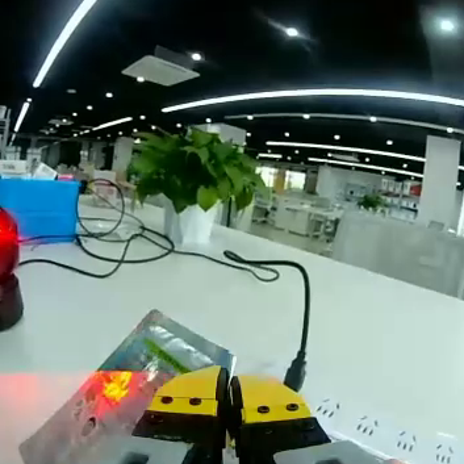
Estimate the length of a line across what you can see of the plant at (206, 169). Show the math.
True size ~ 30.9 cm
Endpoints: (130, 173), (255, 167)
Size in pixels = sqrt((255 - 130)**2 + (173 - 167)**2) = 125 px
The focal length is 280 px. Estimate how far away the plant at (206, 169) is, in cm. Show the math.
Distance from the camera = focal length * true size / size in pixels = 280 * 30.9 / 125 = 69.2 cm
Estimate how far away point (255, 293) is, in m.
0.474
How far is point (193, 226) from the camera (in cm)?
72.3
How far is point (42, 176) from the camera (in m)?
0.492
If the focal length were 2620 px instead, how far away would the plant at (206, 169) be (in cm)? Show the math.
Distance from the camera = focal length * true size / size in pixels = 2620 * 30.9 / 125 = 647.7 cm
